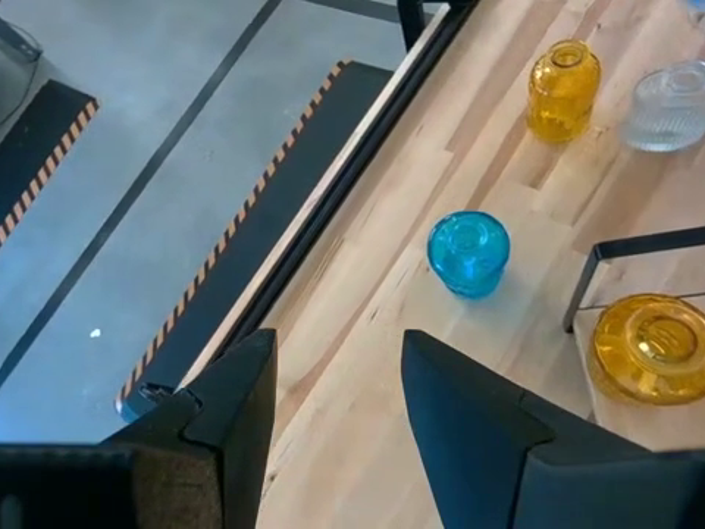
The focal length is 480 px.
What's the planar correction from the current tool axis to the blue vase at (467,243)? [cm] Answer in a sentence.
The sideways and vertical offset from the gripper's axis to the blue vase at (467,243) is 12.9 cm to the right and 6.3 cm down.
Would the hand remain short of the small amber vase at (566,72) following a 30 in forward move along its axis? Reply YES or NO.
NO
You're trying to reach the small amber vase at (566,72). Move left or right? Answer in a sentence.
In the photo, the small amber vase at (566,72) is found to the right of the gripper.
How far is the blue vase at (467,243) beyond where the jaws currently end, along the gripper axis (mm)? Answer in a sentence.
Counting only the direction the gripper points, the blue vase at (467,243) is ahead of the jaw tips by 292 mm.
